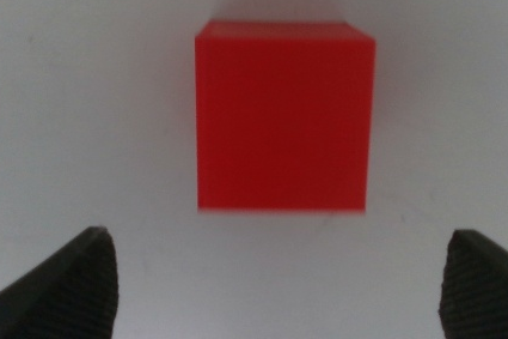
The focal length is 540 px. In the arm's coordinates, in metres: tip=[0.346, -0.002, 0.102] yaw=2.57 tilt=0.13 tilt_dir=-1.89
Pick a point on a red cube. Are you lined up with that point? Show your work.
Red cube: at (283, 114)
Spot straight below the gripper: (280, 204)
Error right in the image ≈ 0.001 m
Error up in the image ≈ 0.027 m
Image right, in the arm's axes = (cos(yaw), sin(yaw)) = (cos(2.57), sin(2.57)) = (-0.841, 0.541)
Image up, in the arm's axes = (-sin(yaw), cos(yaw)) = (-0.541, -0.841)
Move = error right * image right + error up * image up = 0.001 * (-0.841, 0.541) + 0.027 * (-0.541, -0.841) = (-0.015, -0.022) m
Goal = tip + move = (0.346, -0.002) + (-0.015, -0.022) = (0.331, -0.024) m
Length of the move = sqrt((-0.015)^2 + (-0.022)^2) = 0.027 m
Lined up (within 0.02 m)? 0.027 >= 0.02, so no
